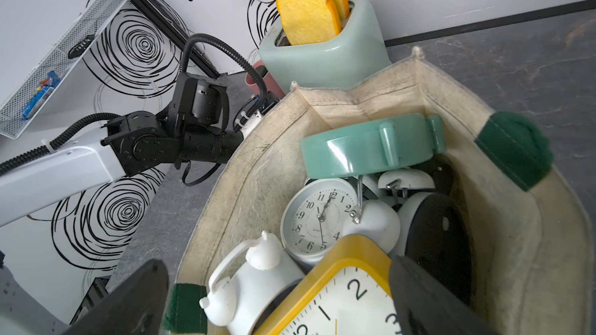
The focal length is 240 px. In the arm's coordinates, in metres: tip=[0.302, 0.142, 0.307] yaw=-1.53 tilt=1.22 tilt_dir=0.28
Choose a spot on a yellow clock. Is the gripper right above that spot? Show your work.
Yellow clock: at (338, 311)
Spot straight below the gripper: (352, 298)
Gap right in the image ≈ -0.011 m
Gap up in the image ≈ -0.006 m
Image right, in the arm's axes = (cos(yaw), sin(yaw)) = (cos(-1.53), sin(-1.53)) = (0.041, -0.999)
Image up, in the arm's axes = (-sin(yaw), cos(yaw)) = (0.999, 0.041)
Move = gap right × image right + gap up × image up = -0.011 × (0.041, -0.999) + (-0.006) × (0.999, 0.041) = (-0.006, 0.011) m
Goal = tip + move = (0.302, 0.142) + (-0.006, 0.011) = (0.296, 0.153) m
Distance to move = √((-0.006)² + 0.011²) = 0.013 m
Lined up (within 0.02 m)? 0.013 < 0.02, so yes
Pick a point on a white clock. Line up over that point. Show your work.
White clock: at (316, 212)
Spot straight below the gripper: (352, 298)
Gap right in the image ≈ -0.055 m
Gap up in the image ≈ 0.094 m
Image right, in the arm's axes = (cos(yaw), sin(yaw)) = (cos(-1.53), sin(-1.53)) = (0.041, -0.999)
Image up, in the arm's axes = (-sin(yaw), cos(yaw)) = (0.999, 0.041)
Move = gap right × image right + gap up × image up = -0.055 × (0.041, -0.999) + 0.094 × (0.999, 0.041) = (0.092, 0.059) m
Goal = tip + move = (0.302, 0.142) + (0.092, 0.059) = (0.394, 0.201) m
Distance to move = √(0.092² + 0.059²) = 0.109 m
Lined up before the move (within 0.02 m)? 0.109 ≥ 0.02, so no
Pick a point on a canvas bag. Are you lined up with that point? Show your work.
Canvas bag: at (527, 224)
Spot straight below the gripper: (352, 298)
Gap right in the image ≈ 0.107 m
Gap up in the image ≈ 0.034 m
Image right, in the arm's axes = (cos(yaw), sin(yaw)) = (cos(-1.53), sin(-1.53)) = (0.041, -0.999)
Image up, in the arm's axes = (-sin(yaw), cos(yaw)) = (0.999, 0.041)
Move = gap right × image right + gap up × image up = 0.107 × (0.041, -0.999) + 0.034 × (0.999, 0.041) = (0.038, -0.105) m
Goal = tip + move = (0.302, 0.142) + (0.038, -0.105) = (0.340, 0.037) m
Distance to move = √(0.038² + (-0.105)²) = 0.112 m
Lined up (within 0.02 m)? 0.112 ≥ 0.02, so no
